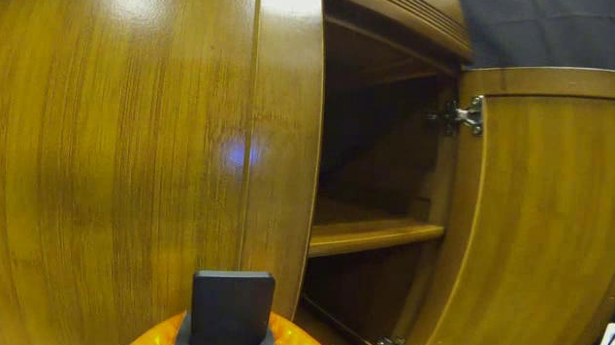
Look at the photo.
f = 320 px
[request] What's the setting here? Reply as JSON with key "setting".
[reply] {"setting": "wooden cabinet"}
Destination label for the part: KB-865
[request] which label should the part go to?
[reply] The part should go to KB-865.
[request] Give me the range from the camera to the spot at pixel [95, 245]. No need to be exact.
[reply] 12 cm
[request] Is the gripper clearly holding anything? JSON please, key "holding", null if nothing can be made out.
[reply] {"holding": null}
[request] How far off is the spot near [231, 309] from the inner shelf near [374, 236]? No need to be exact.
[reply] 20 cm
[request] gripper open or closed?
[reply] Can't tell from this view
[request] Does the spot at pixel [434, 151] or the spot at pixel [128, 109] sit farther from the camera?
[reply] the spot at pixel [434, 151]
